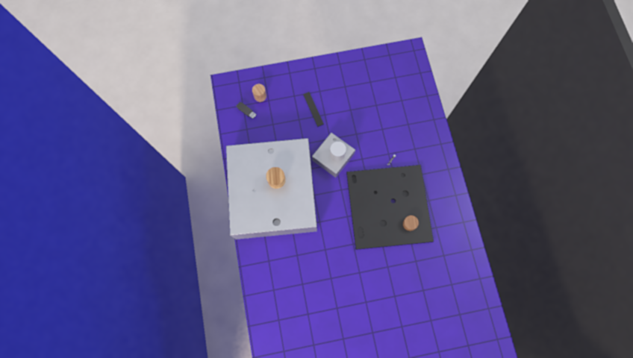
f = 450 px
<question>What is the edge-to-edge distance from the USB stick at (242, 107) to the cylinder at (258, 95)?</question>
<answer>approximately 2.6 centimeters</answer>
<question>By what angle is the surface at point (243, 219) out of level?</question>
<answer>approximately 0°</answer>
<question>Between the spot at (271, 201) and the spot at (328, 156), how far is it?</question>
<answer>approximately 16.1 centimeters</answer>
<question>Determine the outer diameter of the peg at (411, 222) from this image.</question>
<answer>approximately 2.9 centimeters</answer>
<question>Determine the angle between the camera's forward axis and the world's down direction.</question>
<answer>approximately 16°</answer>
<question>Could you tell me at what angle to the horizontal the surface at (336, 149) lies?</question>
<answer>approximately 1°</answer>
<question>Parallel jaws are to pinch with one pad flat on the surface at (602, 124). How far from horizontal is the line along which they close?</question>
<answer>approximately 0°</answer>
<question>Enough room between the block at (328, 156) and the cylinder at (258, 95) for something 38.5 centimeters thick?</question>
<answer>no</answer>
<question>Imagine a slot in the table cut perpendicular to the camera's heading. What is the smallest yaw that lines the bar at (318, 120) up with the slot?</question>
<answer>approximately 67°</answer>
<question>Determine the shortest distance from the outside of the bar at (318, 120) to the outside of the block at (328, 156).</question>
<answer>approximately 3.5 centimeters</answer>
